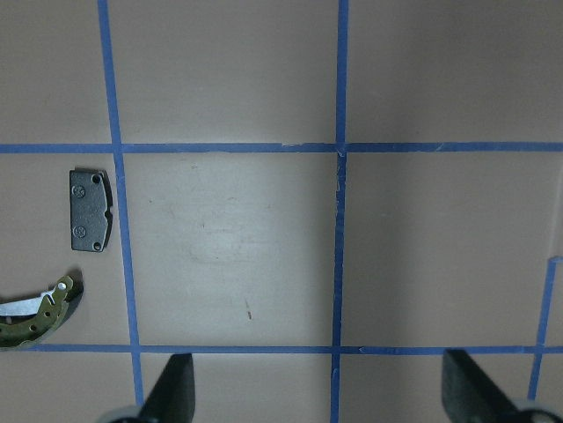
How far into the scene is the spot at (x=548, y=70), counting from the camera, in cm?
41.2

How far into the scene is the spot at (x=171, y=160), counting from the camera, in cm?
44.0

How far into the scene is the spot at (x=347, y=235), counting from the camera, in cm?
45.5

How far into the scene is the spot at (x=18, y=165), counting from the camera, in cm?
44.4

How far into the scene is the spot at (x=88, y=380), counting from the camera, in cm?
50.3

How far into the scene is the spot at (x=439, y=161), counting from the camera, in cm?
43.4

